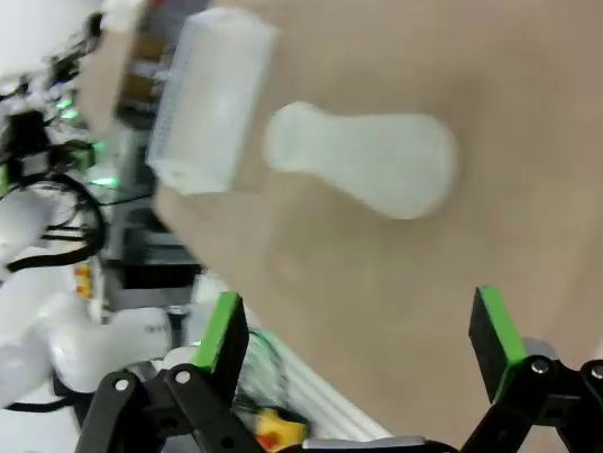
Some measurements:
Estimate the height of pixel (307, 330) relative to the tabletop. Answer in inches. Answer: It's 0.0 in up.
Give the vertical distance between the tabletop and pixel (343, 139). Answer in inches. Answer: Its height is 5.2 in.
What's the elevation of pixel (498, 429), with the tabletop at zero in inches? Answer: It's 10.1 in up.
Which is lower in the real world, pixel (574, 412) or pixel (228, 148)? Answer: Pixel (228, 148) is lower.
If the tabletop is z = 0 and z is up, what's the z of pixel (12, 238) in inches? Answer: It's 13.2 in up.
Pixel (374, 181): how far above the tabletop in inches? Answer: It's 3.5 in up.
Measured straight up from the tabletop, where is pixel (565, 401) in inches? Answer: It's 9.1 in up.
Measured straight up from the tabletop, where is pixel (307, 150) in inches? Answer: Its height is 6.5 in.
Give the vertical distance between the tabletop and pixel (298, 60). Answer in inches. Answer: It's 0.0 in up.
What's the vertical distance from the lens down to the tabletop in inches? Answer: The camera is at 13.5 in.
